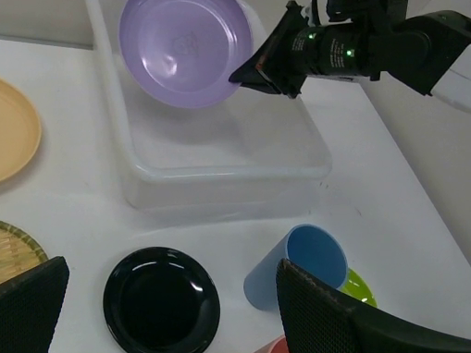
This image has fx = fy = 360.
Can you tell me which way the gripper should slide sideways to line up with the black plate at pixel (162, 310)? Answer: left
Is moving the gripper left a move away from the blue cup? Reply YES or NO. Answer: YES.
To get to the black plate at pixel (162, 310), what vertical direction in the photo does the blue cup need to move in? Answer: down
